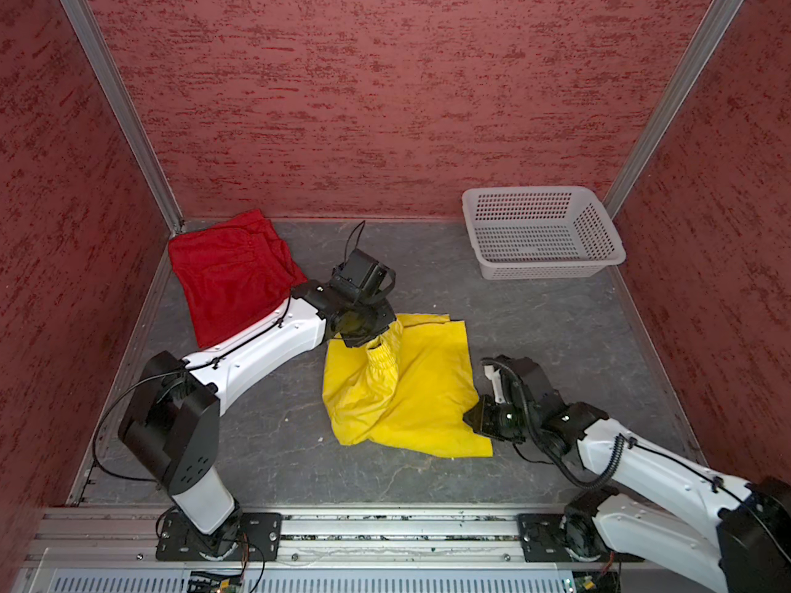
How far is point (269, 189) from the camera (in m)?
1.194
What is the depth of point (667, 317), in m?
1.018
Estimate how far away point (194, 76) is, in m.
0.947
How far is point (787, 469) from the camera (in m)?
0.718
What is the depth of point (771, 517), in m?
0.470
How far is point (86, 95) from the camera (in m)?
0.894
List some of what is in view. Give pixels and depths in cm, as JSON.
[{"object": "white plastic laundry basket", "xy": [567, 232], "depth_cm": 121.2}, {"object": "aluminium front rail", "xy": [66, 536], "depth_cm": 76.2}, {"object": "white slotted cable duct", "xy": [259, 589], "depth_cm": 71.2}]
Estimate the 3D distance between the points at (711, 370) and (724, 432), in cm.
11.4
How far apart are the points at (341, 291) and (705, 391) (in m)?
0.781
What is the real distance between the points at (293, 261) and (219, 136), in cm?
34.5
